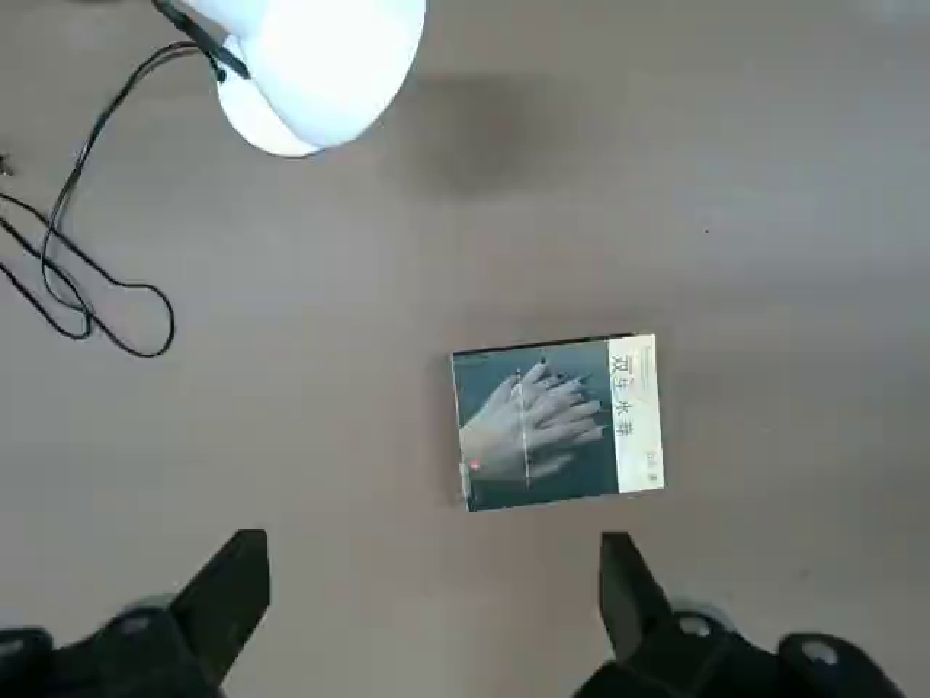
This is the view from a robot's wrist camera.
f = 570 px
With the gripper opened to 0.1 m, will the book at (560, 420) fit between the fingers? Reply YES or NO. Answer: NO
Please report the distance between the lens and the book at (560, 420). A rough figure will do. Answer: Around 58 cm
